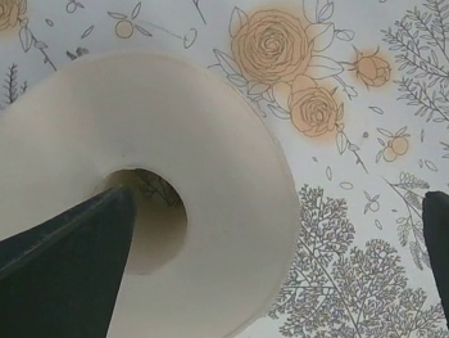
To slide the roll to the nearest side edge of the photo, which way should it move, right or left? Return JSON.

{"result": "left"}

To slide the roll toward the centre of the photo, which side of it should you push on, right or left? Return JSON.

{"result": "left"}

